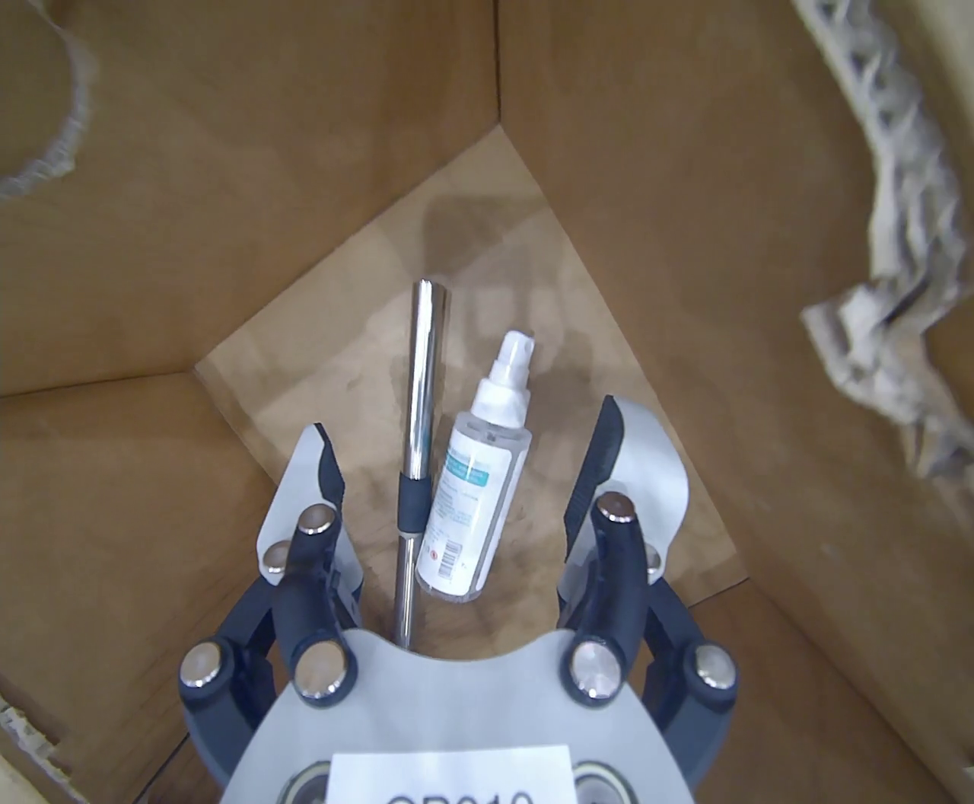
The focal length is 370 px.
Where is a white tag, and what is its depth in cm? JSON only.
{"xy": [536, 774], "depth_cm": 5.0}
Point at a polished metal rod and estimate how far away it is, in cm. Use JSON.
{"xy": [428, 294], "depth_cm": 17.9}
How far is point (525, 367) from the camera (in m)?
0.178
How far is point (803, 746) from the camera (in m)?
0.137
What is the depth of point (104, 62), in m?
0.061
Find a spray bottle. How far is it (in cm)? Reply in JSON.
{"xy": [488, 439], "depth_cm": 16.9}
